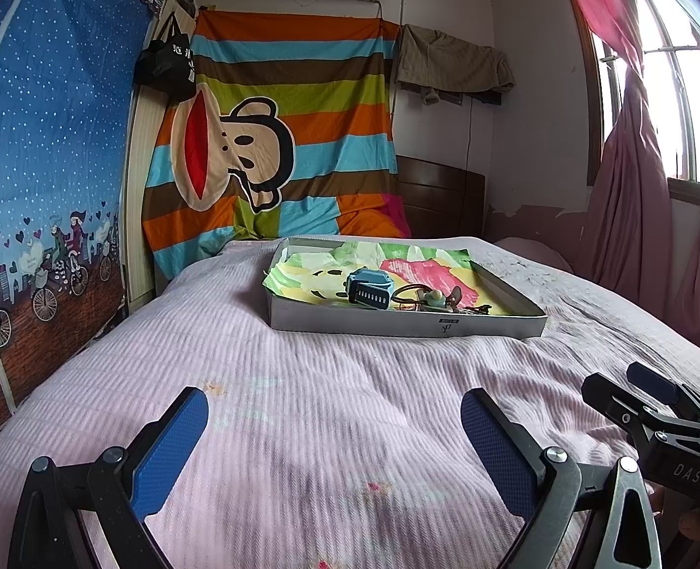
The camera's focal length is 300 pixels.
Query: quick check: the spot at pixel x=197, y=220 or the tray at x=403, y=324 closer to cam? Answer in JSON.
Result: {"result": "tray at x=403, y=324"}
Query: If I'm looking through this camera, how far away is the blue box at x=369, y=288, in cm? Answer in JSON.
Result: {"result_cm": 32.2}
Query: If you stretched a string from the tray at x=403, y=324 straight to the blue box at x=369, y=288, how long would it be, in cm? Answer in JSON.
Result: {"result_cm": 5.4}
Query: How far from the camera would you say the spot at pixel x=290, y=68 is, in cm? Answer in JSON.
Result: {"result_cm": 140.6}
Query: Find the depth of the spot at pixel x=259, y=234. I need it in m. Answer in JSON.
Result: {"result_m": 1.319}
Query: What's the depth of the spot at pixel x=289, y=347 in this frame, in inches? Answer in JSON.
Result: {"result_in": 9.8}
